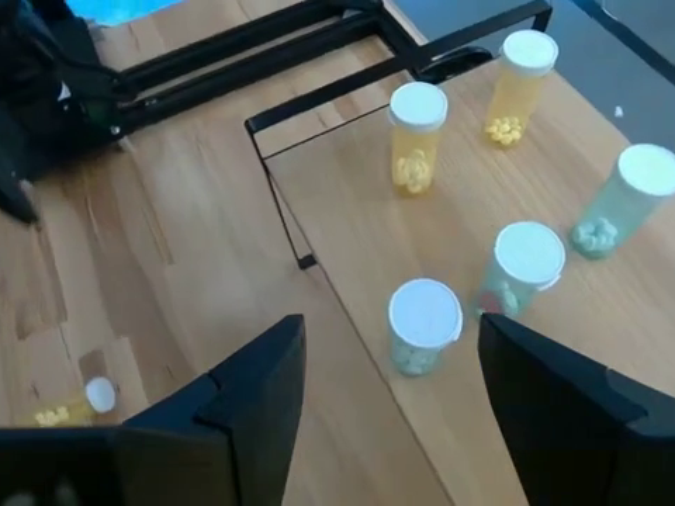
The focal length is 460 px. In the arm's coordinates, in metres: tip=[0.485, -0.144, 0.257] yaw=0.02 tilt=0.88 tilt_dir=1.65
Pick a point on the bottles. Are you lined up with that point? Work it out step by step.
Bottles: at (421, 326)
Spot straight below the gripper: (397, 417)
Error right in the image: about 0.009 m
Error up in the image: about 0.019 m
Image right, in the arm's axes = (cos(yaw), sin(yaw)) = (cos(0.02), sin(0.02)) = (1.000, 0.020)
Image up, in the arm's axes = (-sin(yaw), cos(yaw)) = (-0.020, 1.000)
Move = error right * image right + error up * image up = 0.009 * (1.000, 0.020) + 0.019 * (-0.020, 1.000) = (0.009, 0.019) m
Goal = tip + move = (0.485, -0.144) + (0.009, 0.019) = (0.494, -0.125) m
Distance to move = sqrt(0.009^2 + 0.019^2) = 0.021 m
Lined up (within 0.02 m)? 0.021 >= 0.02, so no
